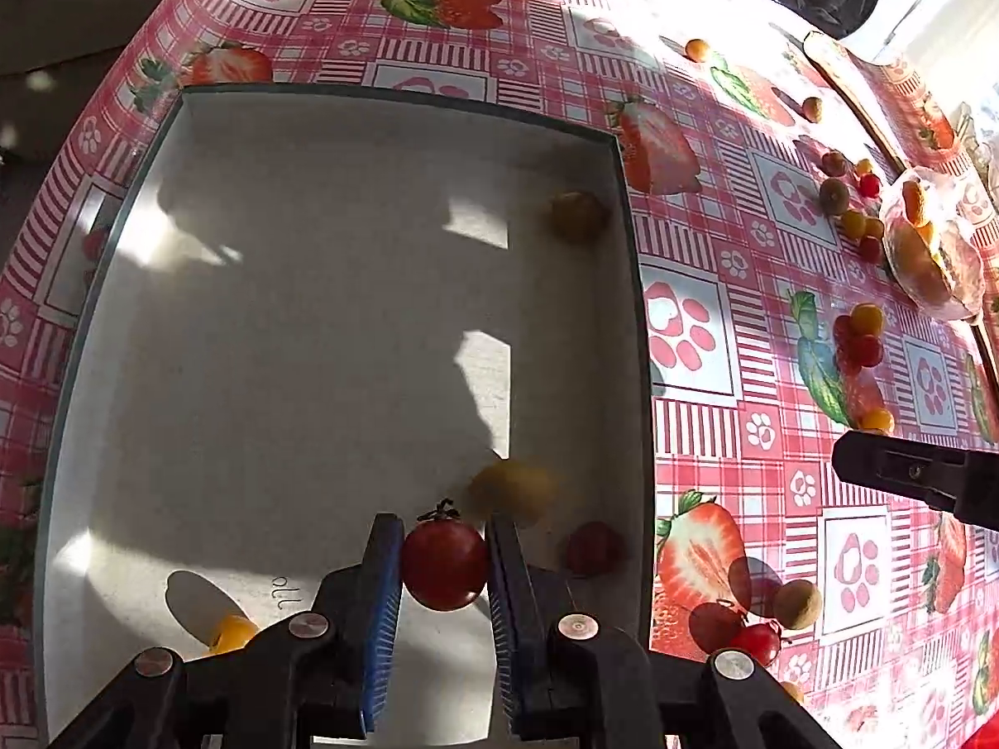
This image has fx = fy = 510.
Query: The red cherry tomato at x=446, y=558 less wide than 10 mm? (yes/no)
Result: No.
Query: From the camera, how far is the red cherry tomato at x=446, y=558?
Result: 113 mm.
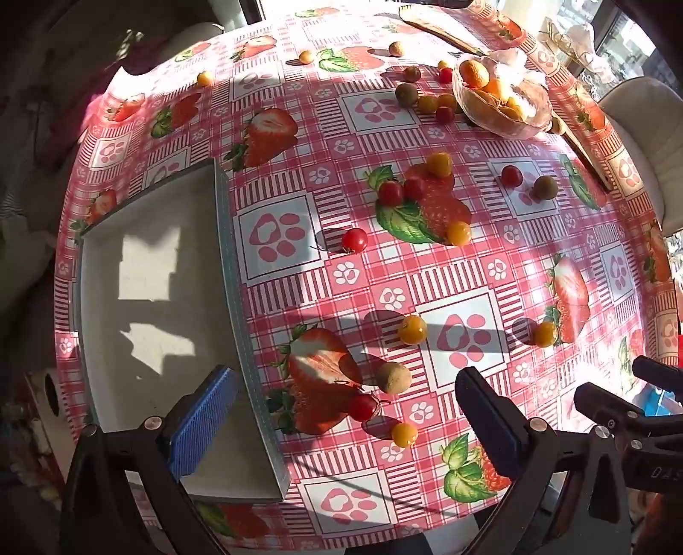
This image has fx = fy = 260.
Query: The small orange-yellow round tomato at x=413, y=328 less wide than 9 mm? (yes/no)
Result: No.
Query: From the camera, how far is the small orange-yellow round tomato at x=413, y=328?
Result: 184 mm.
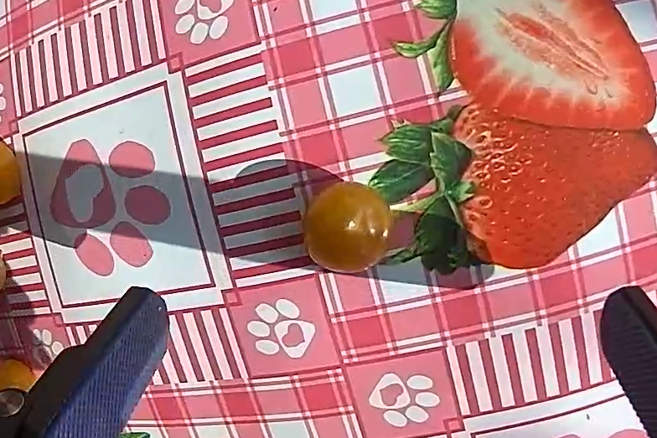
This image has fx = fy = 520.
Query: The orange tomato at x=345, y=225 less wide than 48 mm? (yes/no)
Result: Yes.
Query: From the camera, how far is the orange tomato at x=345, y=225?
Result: 122 mm.
